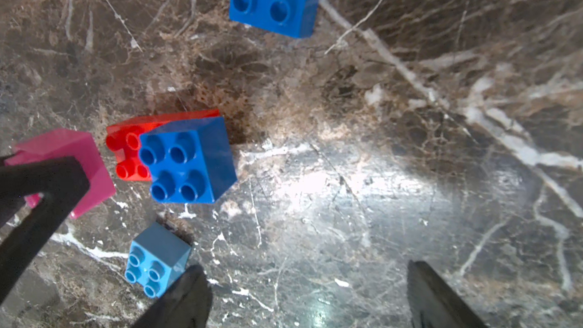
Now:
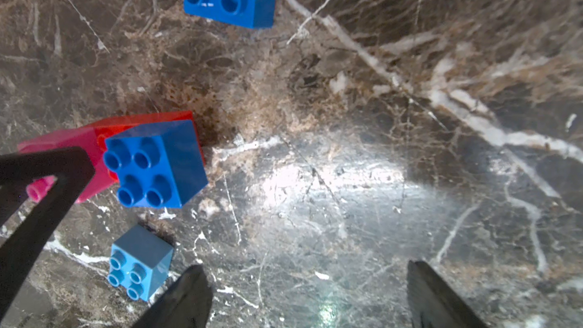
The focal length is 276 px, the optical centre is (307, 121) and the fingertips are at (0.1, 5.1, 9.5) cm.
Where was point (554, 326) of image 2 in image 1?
out of view
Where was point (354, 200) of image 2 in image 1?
[380, 210]
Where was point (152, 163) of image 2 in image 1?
[188, 157]
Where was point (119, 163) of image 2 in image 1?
[154, 158]
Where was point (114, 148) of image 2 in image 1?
[149, 143]
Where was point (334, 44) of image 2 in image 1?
[372, 56]
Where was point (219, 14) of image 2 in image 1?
[266, 22]
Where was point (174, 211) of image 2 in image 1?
[195, 211]
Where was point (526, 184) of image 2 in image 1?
[556, 204]
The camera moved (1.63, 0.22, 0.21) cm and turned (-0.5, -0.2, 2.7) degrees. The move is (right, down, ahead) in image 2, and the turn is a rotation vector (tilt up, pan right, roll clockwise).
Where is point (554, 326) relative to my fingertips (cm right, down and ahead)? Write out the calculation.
Same point in image 1: out of view, so can't triangulate
Depth by eye ≈ 12.8 cm
Right of the camera ≈ 11.5 cm
Down from the camera ≈ 8.9 cm
Offset = (right, down, depth) − fingertips = (11.5, 8.9, 12.8) − (0.1, 5.1, 9.5) = (11.4, 3.8, 3.3) cm
Between the fingers? no
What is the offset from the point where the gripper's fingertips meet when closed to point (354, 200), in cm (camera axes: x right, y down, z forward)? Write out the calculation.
Same point in image 1: (380, 210)
Lens distortion: small
Without the rotation = (380, 210) rotated by (0.5, 0.2, -2.7) degrees = (385, 204)
Disparity in x = 385 − 354 = 31 px
Pixels from centre = 385 − 307 = 78 px
Depth = (focal length × move right − pixels from centre × move ahead) / disparity = (276 × 1.63 − 78 × 0.21) / 31 = (449.88 − 16.38) / 31 = 433.5 / 31 = 14.0 cm
Right of the camera ≈ 2.4 cm
Down from the camera ≈ 3.7 cm
Offset = (right, down, depth) − fingertips = (2.4, 3.7, 14.0) − (0.1, 5.1, 9.5) = (2.3, -1.4, 4.5) cm
Between the fingers? no
